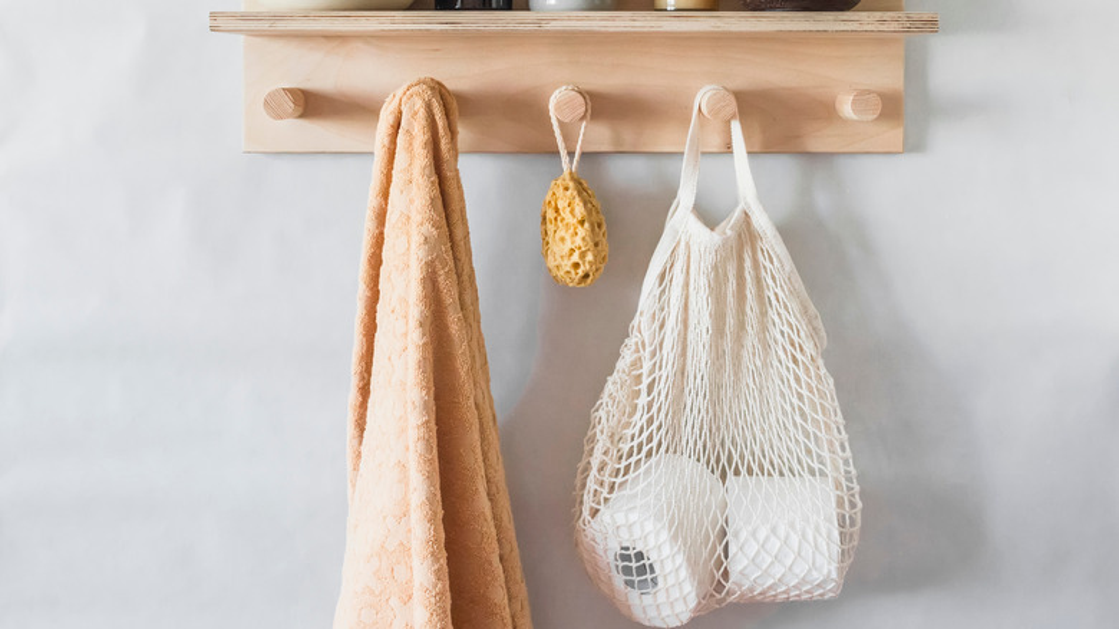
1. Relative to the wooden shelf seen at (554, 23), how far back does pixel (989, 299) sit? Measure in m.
0.19 meters
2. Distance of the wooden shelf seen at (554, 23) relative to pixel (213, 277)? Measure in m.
0.47 meters
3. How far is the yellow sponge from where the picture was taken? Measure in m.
1.27 meters
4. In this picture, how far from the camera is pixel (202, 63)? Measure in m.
1.37 meters
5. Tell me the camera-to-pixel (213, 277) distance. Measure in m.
1.39 meters
